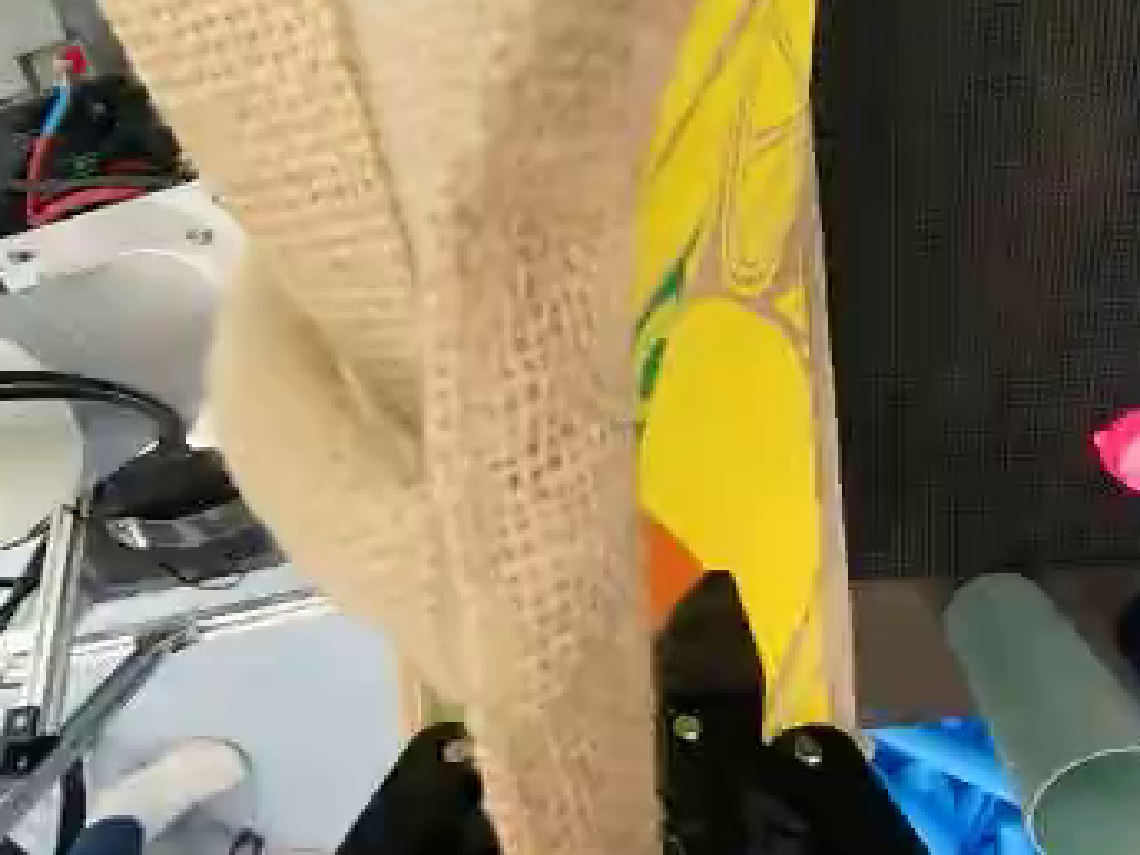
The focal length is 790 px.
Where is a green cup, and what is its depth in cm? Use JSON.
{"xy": [1108, 793], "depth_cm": 43.8}
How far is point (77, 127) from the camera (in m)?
0.641
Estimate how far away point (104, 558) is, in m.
0.716
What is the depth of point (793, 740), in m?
0.125
